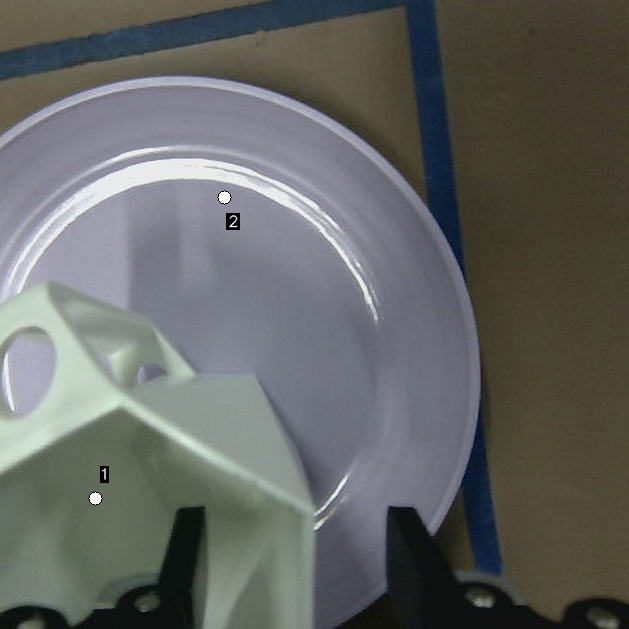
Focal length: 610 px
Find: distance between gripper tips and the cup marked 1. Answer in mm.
61 millimetres.

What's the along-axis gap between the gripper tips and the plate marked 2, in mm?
65 millimetres.

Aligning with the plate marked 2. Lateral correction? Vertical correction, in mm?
23 millimetres left, 94 millimetres up.

